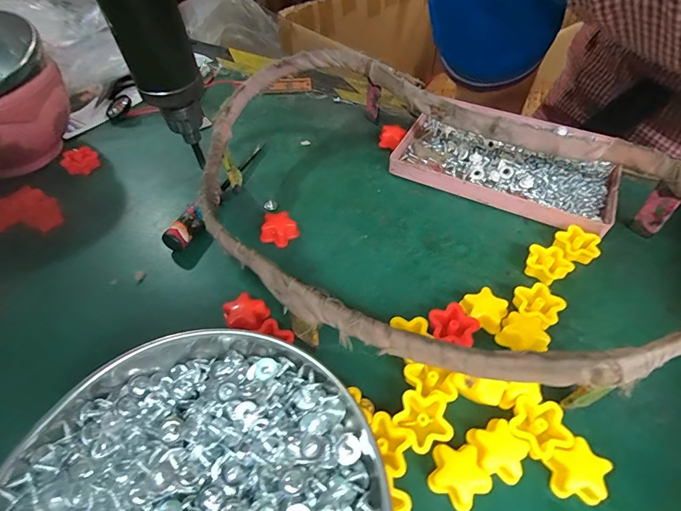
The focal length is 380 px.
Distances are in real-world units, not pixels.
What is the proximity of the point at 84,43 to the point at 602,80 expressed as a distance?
1.685 feet

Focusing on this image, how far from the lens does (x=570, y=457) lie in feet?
0.54

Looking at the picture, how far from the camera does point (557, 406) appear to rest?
0.18m

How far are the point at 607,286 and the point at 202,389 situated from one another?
0.798ft

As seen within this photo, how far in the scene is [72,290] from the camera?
24.2cm

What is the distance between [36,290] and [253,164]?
17.5 centimetres

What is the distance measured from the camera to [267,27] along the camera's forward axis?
1251mm

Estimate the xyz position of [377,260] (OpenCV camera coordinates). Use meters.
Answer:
(0.025, 0.003, 0.254)

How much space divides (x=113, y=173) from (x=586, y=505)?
0.37 metres

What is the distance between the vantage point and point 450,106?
27.0 cm

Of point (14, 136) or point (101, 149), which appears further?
point (101, 149)

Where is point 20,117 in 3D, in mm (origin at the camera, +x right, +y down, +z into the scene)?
(-231, -100, 271)

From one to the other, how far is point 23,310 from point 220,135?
0.17 m

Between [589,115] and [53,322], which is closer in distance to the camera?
[53,322]

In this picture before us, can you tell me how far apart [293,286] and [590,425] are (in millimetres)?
161

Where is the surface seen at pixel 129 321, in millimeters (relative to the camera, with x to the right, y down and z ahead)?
(-129, 40, 230)

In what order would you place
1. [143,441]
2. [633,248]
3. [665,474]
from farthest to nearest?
1. [633,248]
2. [665,474]
3. [143,441]

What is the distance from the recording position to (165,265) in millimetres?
253

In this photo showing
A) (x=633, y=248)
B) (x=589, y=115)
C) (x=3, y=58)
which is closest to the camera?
(x=633, y=248)

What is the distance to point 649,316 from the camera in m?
0.22

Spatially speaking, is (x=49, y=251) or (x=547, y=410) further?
(x=49, y=251)

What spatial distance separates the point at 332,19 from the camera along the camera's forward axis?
123.5 centimetres

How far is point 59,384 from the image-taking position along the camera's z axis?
0.21 metres
